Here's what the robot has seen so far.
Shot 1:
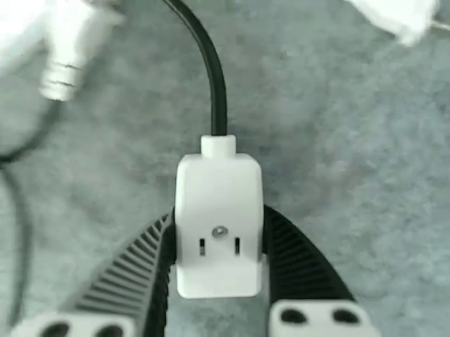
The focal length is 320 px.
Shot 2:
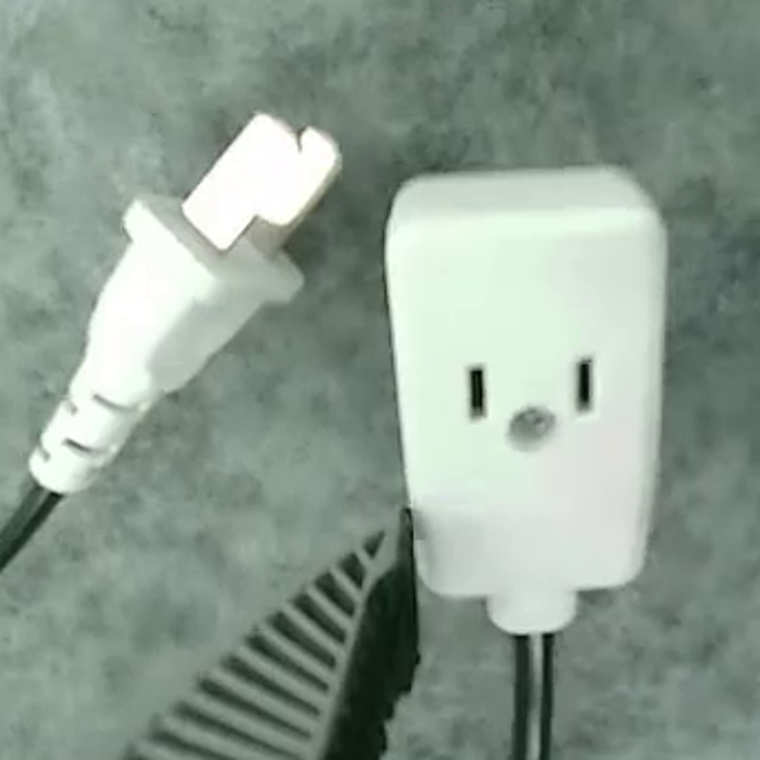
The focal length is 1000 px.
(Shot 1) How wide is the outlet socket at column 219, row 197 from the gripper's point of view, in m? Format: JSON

{"estimate_m": 0.031}

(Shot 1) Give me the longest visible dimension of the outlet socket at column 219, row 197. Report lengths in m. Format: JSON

{"estimate_m": 0.057}

